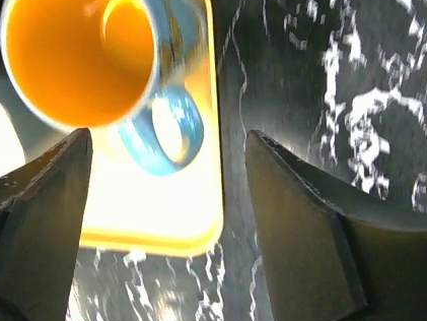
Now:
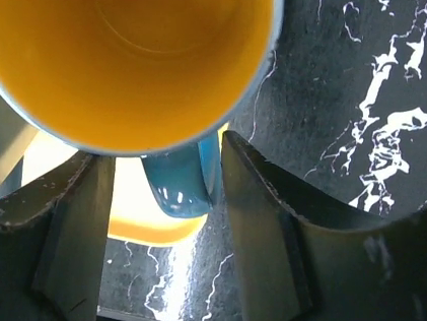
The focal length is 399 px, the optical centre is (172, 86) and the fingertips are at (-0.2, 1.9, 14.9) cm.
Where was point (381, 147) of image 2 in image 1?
[357, 131]
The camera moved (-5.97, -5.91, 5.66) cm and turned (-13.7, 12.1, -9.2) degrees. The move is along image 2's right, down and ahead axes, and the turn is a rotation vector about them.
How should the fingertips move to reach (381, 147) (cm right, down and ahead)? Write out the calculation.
Same point in image 1: (357, 131)
Lens distortion: small
With the camera's turn undone = (357, 131) rotated by (13.7, -12.1, 9.2) degrees = (260, 56)
Shift in x = 260 − 381 = -121 px
Pixels from centre = 260 − 172 = 88 px
Depth = (focal length × move right − pixels from centre × move ahead) / shift = (399 × (-5.97) − 88 × 5.66) / (-121) = (-2382.03 − 498.08) / (-121) = -2880.11 / (-121) = 23.8 cm
Right of the camera = (x − centre x) × depth / focal length = (381 − 172) × 23.8 / 399 = 12.5 cm
Down from the camera = (y − centre y) × depth / focal length = (147 − 86) × 23.8 / 399 = 3.6 cm
Offset = (right, down, depth) − fingertips = (12.5, 3.6, 23.8) − (-0.2, 1.9, 14.9) = (12.7, 1.7, 8.9) cm
Between the fingers? no
